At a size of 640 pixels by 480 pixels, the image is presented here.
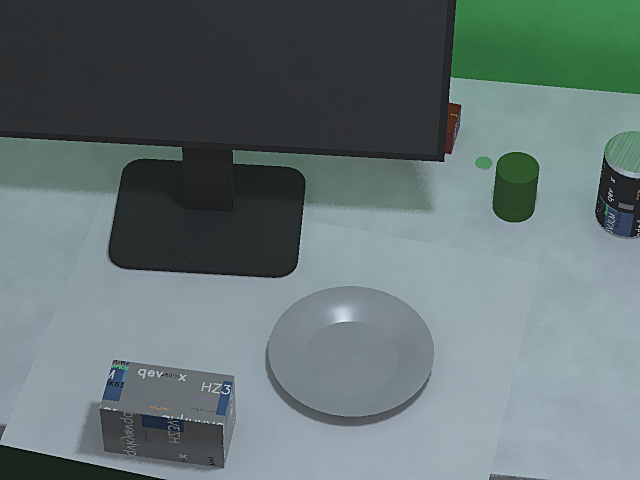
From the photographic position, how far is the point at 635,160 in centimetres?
246.0

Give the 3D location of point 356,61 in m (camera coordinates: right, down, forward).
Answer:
(0.039, -0.192, 2.326)

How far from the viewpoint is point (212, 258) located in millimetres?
2490

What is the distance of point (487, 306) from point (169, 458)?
413 mm

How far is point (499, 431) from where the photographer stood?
2.343m

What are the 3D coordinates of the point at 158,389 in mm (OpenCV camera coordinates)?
(-170, 158, 2278)

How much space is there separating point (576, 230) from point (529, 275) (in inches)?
3.62

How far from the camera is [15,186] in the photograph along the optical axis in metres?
2.575

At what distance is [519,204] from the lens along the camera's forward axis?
2.520 m

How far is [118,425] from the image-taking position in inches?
89.76

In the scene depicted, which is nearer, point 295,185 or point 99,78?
point 99,78

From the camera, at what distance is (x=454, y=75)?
279.6cm

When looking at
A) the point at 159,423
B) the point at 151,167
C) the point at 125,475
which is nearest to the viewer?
the point at 159,423

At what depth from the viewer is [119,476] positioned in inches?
122.26

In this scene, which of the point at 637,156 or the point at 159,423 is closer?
the point at 159,423

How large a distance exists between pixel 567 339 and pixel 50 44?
0.661 metres

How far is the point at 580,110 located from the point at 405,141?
1.126ft
